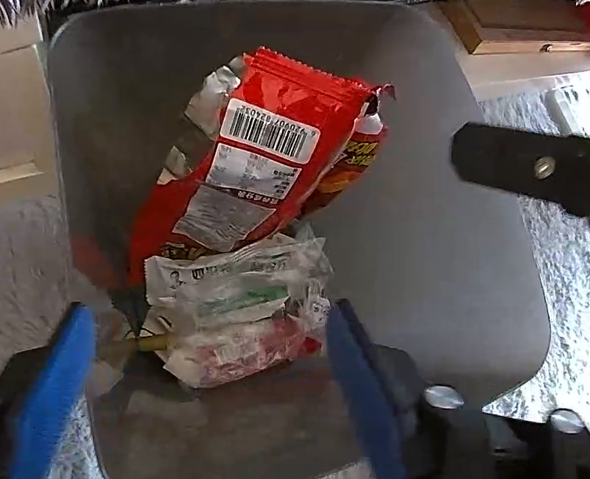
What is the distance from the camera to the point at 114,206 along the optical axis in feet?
0.46

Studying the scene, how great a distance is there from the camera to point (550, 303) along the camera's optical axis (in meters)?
0.50

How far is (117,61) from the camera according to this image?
15.3cm

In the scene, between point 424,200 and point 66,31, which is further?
point 424,200

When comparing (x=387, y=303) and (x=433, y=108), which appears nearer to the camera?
(x=387, y=303)

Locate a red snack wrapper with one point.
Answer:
(256,163)

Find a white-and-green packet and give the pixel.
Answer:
(234,303)

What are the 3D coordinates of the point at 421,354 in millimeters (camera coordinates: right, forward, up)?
(50, 167, -44)

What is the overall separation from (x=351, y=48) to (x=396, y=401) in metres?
0.16

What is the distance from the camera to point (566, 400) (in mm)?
482

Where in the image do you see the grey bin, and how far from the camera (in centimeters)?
(469, 281), 18.2 centimeters

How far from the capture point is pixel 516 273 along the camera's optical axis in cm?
18.9

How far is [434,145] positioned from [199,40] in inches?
4.43

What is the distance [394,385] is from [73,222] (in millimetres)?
109

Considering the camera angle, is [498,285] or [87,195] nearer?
[87,195]

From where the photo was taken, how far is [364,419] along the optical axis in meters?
0.09

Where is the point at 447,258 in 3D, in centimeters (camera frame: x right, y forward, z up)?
(6.4, 18.2, -0.9)

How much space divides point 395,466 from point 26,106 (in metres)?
0.26

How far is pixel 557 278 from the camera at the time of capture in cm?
51.0

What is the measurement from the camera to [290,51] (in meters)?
0.18
